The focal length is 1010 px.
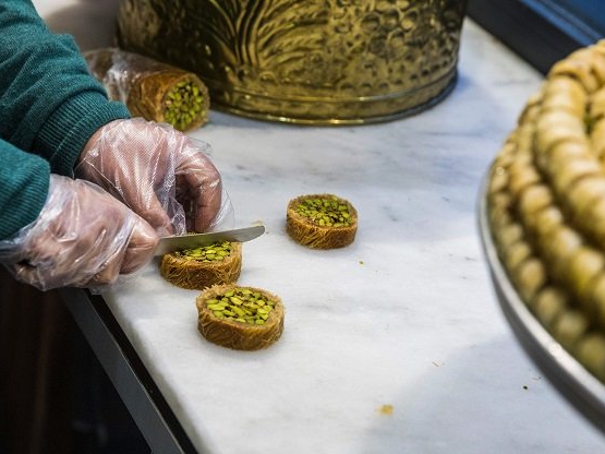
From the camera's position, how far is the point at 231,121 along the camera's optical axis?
54.5 inches

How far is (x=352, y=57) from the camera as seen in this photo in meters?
1.32

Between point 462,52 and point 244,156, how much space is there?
0.57 metres

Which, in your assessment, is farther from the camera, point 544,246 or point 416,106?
point 416,106

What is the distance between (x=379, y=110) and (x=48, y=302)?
0.52m

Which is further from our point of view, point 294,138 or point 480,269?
point 294,138

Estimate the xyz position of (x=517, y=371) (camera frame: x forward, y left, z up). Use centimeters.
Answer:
(97, -21, -14)

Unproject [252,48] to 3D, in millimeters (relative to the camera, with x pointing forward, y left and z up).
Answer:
(1316, 65, 231)

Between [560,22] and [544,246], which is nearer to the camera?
[544,246]

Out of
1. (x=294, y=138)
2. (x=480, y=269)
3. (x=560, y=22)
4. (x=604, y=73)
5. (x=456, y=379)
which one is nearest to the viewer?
(x=604, y=73)

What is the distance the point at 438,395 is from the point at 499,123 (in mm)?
671

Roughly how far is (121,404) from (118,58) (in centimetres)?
46

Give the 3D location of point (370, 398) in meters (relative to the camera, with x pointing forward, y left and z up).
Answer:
(0.90, -0.06, -0.15)

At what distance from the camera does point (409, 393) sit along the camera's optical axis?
916 mm

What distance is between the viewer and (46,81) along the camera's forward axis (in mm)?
1108

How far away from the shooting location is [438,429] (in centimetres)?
88

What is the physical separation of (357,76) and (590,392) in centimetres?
87

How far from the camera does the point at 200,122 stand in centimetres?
135

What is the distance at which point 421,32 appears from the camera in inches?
53.2

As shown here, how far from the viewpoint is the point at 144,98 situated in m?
1.28

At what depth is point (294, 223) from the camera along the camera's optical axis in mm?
1116

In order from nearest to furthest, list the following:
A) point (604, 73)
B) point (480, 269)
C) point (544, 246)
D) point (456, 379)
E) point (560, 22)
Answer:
point (544, 246) → point (604, 73) → point (456, 379) → point (480, 269) → point (560, 22)

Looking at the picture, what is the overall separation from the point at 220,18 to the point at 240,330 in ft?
1.70
